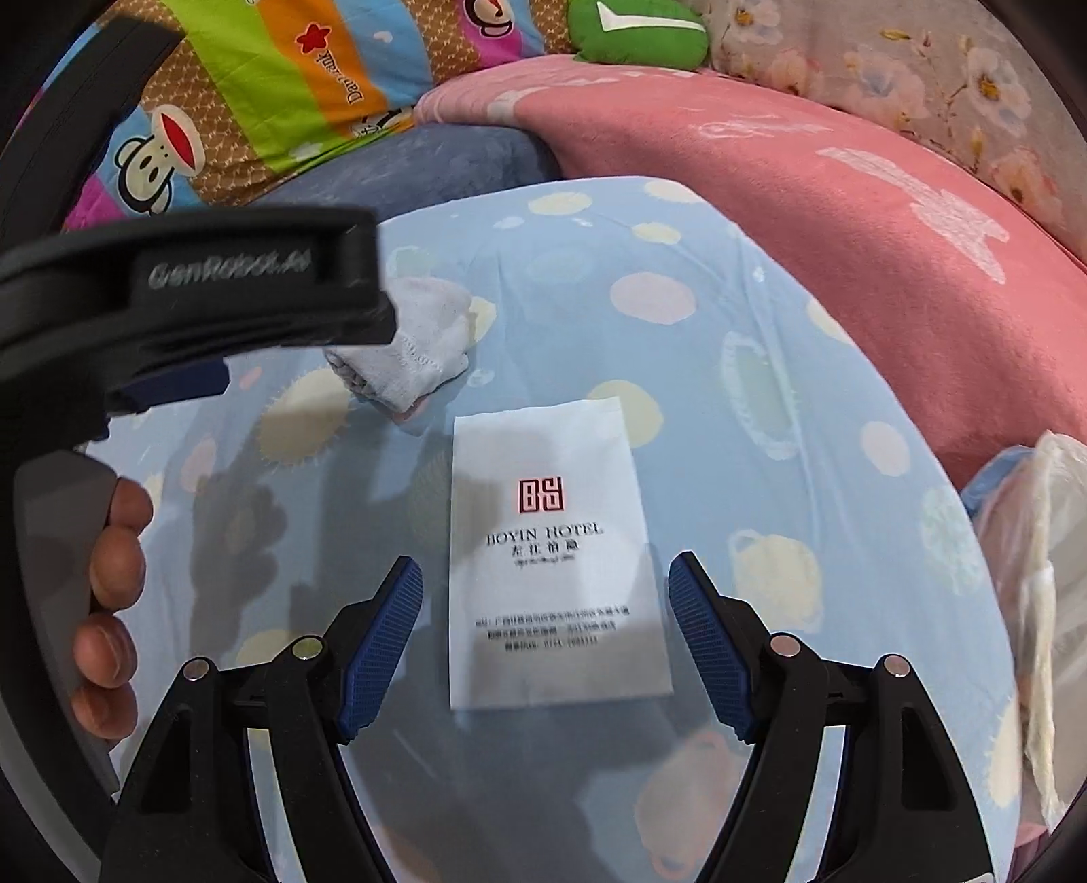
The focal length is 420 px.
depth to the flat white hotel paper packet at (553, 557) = 14.0 centimeters.
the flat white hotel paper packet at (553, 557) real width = 6.9 centimeters.
